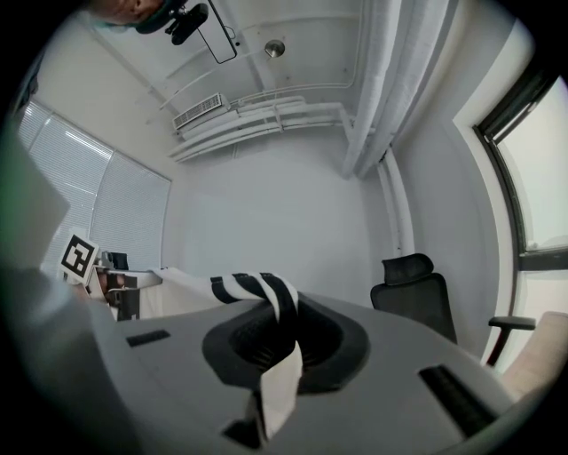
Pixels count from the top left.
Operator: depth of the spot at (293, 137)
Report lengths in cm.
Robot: Roughly 193.9 cm.
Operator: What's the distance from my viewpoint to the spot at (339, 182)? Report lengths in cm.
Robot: The depth is 163.5 cm.
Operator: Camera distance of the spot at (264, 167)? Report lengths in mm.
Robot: Its depth is about 1909 mm.
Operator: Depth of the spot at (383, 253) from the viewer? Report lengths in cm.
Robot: Roughly 135.4 cm.
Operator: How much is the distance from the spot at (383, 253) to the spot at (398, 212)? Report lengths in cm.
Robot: About 58.4 cm.
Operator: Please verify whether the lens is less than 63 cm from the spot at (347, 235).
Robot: nope
